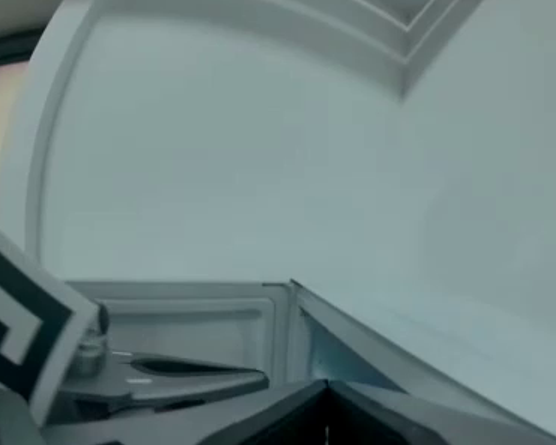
(1) Which is nearer to the camera, would you say: pixel <228, 315> or pixel <307, 244>?
Solution: Pixel <228, 315>
(2) Tell me if pixel <207, 108> is nearer to the camera than 0.7 metres.
Solution: Yep
(3) For the log: distance between pixel <128, 283> and pixel <207, 108>?
Solution: 0.429 metres
(4) So how far is pixel <307, 244> from pixel <228, 315>?
Solution: 0.319 metres
(5) Could you estimate how far pixel <282, 238> is from the camera?
Solution: 0.553 metres
(6) how far apart pixel <294, 125> and pixel <282, 238>
Solution: 0.290 metres
(7) When you look at this photo, can you tell me which of the two, pixel <294, 155> or pixel <128, 283>, is positioned farther away from the camera that took it?
Solution: Pixel <294, 155>
